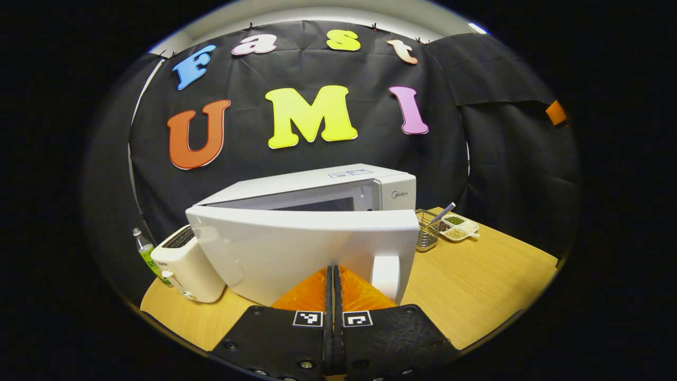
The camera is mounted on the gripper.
<question>From this vantage point, how far off is the spot at <323, 100>? Report lengths in m.</question>
<answer>0.562 metres</answer>
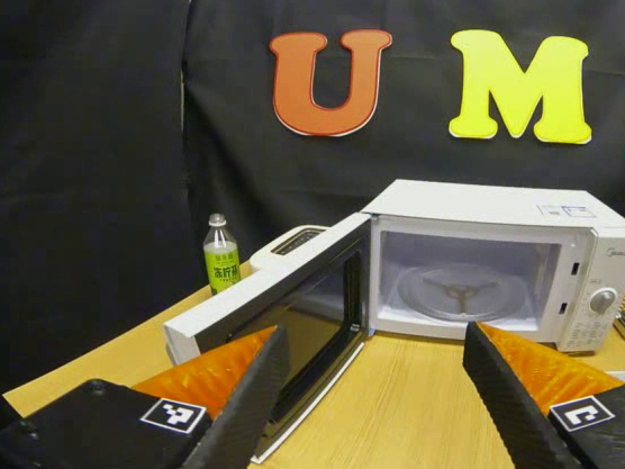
<question>From this vantage point, how far off is the spot at <196, 19>? Report lengths in m.</question>
<answer>0.774 metres</answer>
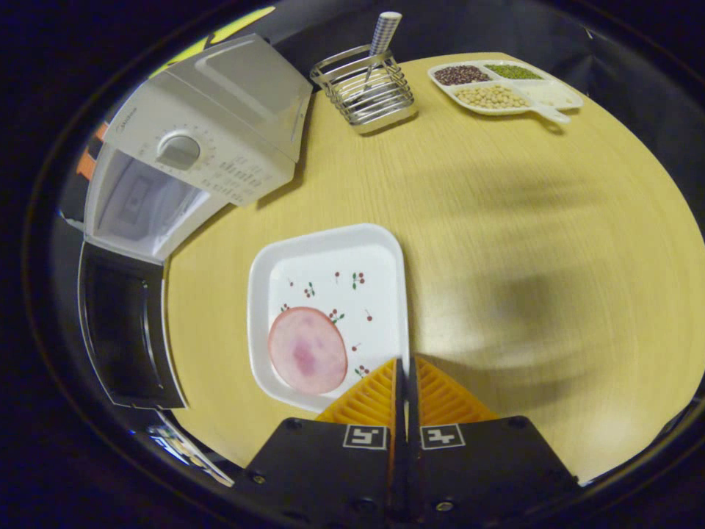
<question>From this vantage point, how far off is the spot at <205, 256>? Report lengths in m.</question>
<answer>0.299 metres</answer>
